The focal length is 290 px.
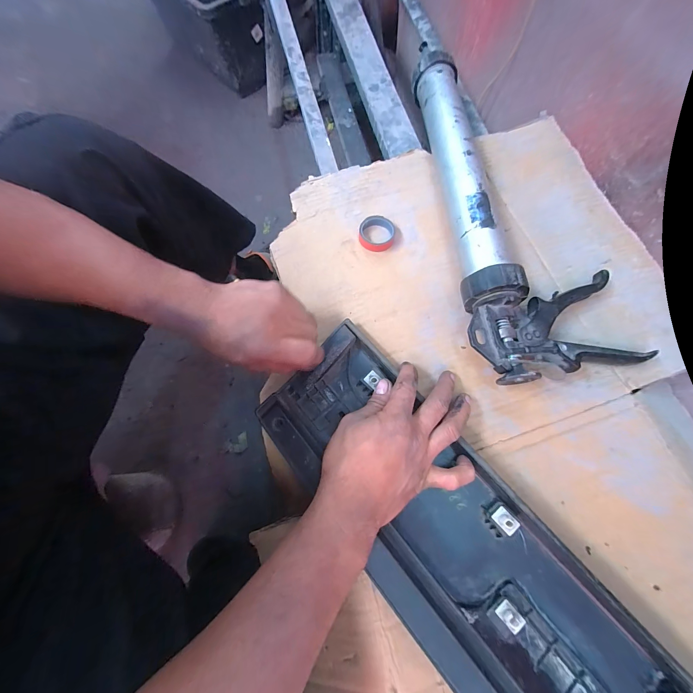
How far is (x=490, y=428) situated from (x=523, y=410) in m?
0.042

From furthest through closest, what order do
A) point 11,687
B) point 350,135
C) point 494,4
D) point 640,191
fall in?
point 350,135, point 494,4, point 640,191, point 11,687

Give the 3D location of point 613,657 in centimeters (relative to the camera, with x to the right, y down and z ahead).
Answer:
(21.2, 24.7, 23.3)

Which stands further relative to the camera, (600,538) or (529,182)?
(529,182)

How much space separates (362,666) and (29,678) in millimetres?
275

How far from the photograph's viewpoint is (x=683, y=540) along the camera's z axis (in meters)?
0.270

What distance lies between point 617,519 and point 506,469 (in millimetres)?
107

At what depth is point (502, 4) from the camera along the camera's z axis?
0.510m

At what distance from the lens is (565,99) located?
45.0cm

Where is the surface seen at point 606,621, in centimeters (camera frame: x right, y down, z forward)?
(21.2, 22.4, 23.9)

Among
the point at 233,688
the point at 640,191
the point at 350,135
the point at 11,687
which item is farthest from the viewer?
the point at 350,135

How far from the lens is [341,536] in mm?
199

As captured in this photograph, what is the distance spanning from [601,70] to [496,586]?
63.9cm

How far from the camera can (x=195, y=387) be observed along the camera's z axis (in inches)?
26.89

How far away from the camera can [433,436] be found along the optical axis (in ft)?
0.863

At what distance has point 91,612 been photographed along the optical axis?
281 mm

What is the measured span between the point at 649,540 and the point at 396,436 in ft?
0.865

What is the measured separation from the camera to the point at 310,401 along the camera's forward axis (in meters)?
0.314

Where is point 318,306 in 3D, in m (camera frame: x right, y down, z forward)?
(-0.035, -0.049, 0.364)

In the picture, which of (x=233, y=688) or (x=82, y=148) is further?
(x=82, y=148)

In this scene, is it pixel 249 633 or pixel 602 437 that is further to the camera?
pixel 602 437

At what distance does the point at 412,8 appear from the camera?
56.3cm

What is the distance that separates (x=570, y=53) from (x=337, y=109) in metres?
0.540
